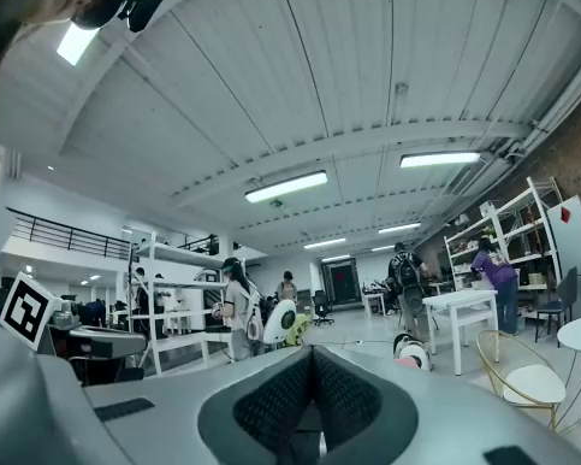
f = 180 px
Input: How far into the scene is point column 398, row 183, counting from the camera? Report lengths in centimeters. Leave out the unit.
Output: 315.4
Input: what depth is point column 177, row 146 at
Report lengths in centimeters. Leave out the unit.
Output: 206.2
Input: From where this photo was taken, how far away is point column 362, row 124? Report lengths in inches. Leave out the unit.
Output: 77.7
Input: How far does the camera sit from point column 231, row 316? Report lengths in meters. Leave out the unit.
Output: 1.575
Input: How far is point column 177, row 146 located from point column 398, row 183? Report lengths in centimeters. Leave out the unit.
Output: 364.8
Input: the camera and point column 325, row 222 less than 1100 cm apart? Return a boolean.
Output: true
